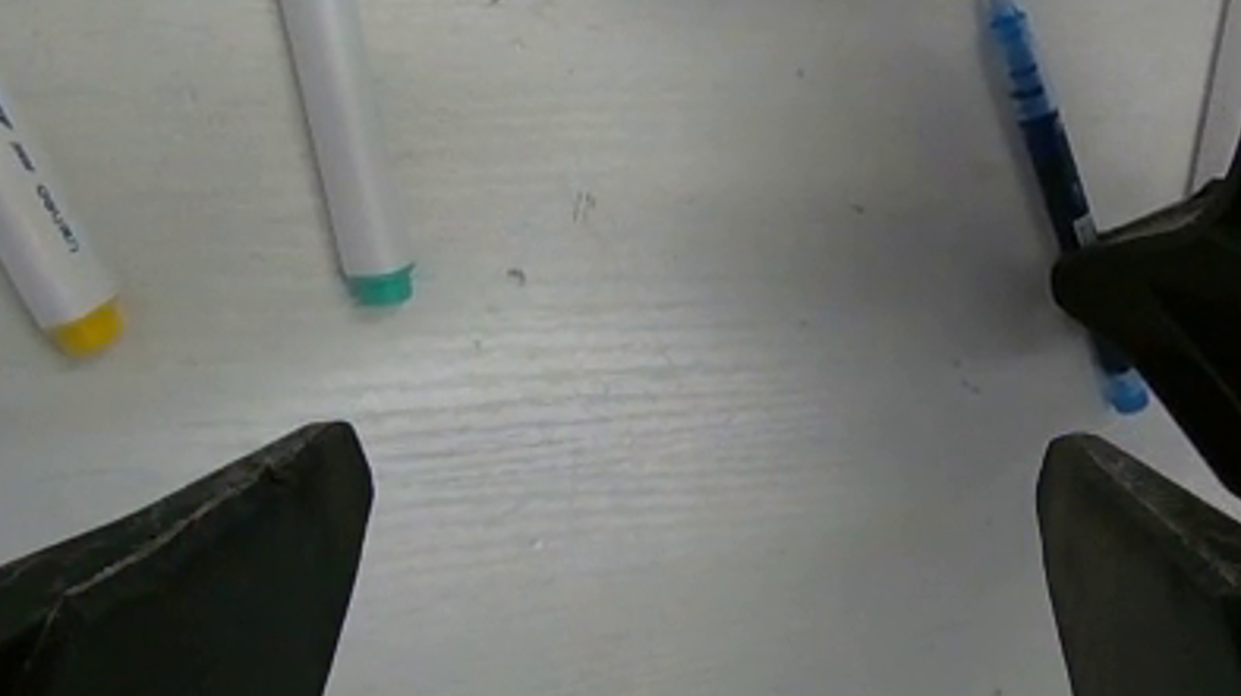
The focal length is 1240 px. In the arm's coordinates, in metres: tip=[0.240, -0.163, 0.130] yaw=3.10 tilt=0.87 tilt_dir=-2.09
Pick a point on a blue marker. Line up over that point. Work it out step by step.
Blue marker: pixel (1056, 171)
Spot straight below the gripper: (450, 330)
Error right in the picture ≈ 0.147 m
Error up in the picture ≈ 0.030 m
Picture right, in the arm's axes = (cos(yaw), sin(yaw)) = (cos(3.10), sin(3.10)) = (-0.999, 0.042)
Picture up, in the arm's axes = (-sin(yaw), cos(yaw)) = (-0.042, -0.999)
Move = error right * picture right + error up * picture up = 0.147 * (-0.999, 0.042) + 0.030 * (-0.042, -0.999) = (-0.148, -0.024) m
Target = tip + move = (0.240, -0.163) + (-0.148, -0.024) = (0.092, -0.187) m
Length of the move = sqrt((-0.148)^2 + (-0.024)^2) = 0.150 m
Lined up already (within 0.02 m)? 0.150 >= 0.02, so no
